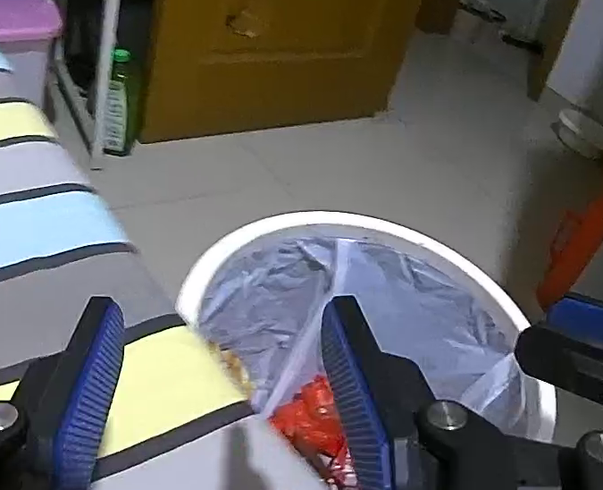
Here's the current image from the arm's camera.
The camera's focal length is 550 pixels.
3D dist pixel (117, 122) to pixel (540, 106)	2.031 meters.
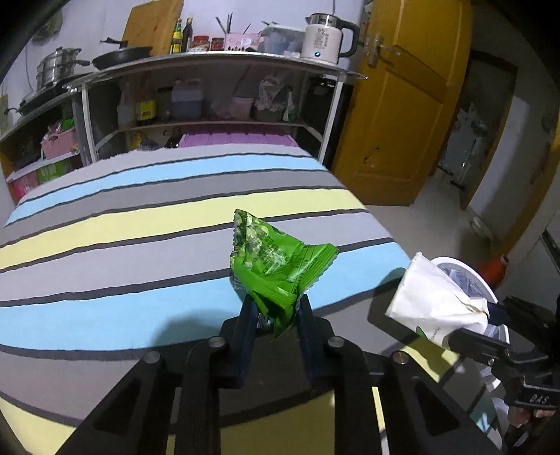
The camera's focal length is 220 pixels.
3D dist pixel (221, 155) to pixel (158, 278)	0.222 meters.
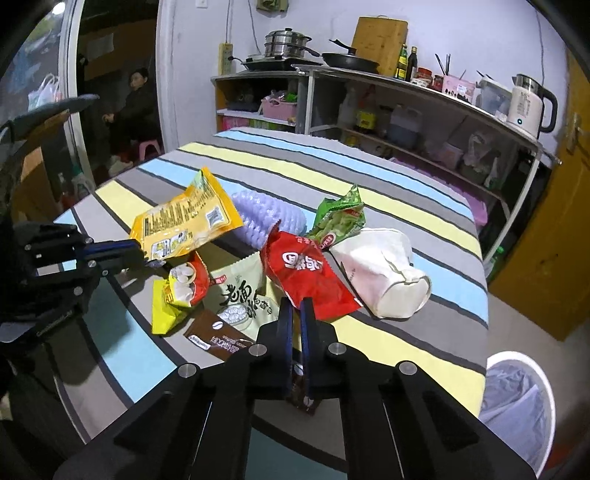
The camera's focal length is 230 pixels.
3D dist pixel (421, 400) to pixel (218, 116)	1.654 meters.
